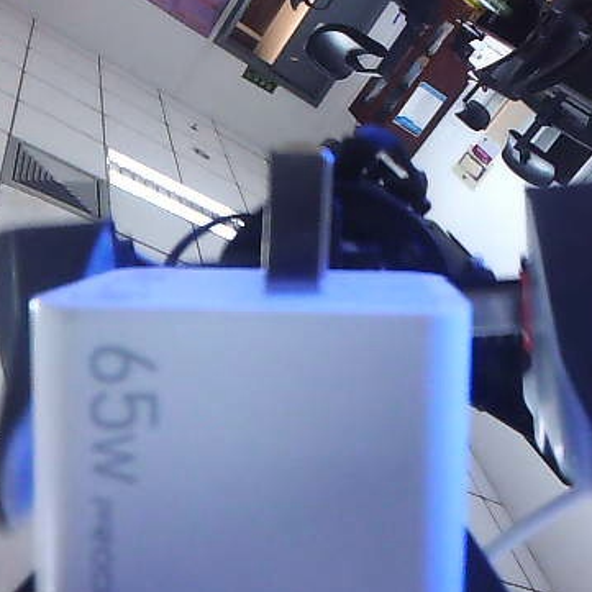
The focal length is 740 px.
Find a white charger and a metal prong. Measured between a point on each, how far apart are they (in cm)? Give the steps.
White charger: at (250, 461), depth ~ 7.2 cm
Metal prong: at (299, 222), depth ~ 8.3 cm
Difference across the image ~ 2.4 cm
Depth difference = 8.3 - 7.2 = 1.1 cm
Straight-line distance = sqrt(difference across the image**2 + depth difference**2) = sqrt(2.4**2 + 1.1**2) = 2.6 cm
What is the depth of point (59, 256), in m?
0.155
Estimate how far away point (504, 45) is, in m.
4.911
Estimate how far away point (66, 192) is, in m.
4.029
